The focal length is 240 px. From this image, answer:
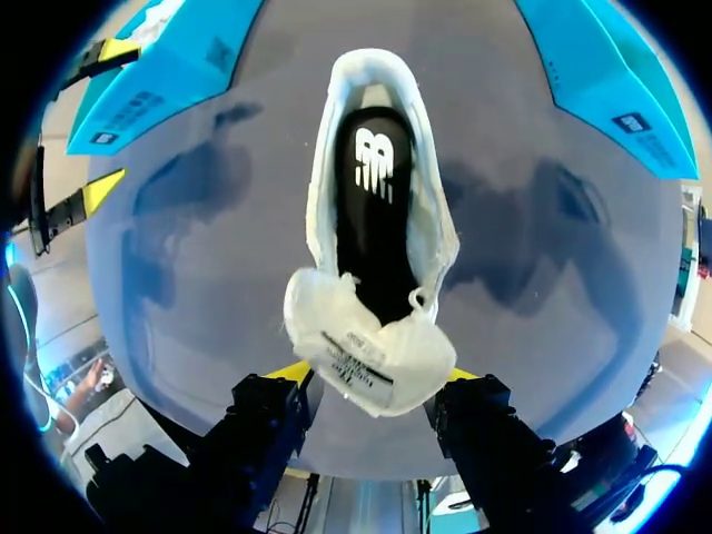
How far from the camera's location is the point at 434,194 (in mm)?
119

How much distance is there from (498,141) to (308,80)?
0.697ft

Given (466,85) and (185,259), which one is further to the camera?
(185,259)

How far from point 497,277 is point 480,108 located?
185 mm

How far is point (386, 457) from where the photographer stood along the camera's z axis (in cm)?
30.6

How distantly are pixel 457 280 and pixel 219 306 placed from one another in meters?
0.283

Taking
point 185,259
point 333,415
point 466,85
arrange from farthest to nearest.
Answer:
point 333,415
point 185,259
point 466,85

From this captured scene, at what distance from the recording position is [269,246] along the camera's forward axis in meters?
0.228

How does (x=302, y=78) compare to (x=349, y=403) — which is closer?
(x=302, y=78)

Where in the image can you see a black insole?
(367, 213)

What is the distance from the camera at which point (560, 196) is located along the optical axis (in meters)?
0.198

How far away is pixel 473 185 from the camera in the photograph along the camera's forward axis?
0.205 meters

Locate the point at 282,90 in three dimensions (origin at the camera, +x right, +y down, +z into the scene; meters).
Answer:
(-0.099, -0.200, 0.184)

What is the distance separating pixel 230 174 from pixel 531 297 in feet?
1.220

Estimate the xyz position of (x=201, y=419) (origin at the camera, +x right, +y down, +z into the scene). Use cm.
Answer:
(-35.9, 30.9, 32.2)

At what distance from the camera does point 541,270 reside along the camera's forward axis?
22.1 cm

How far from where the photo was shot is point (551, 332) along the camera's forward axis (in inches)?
9.44

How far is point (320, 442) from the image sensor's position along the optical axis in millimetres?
302
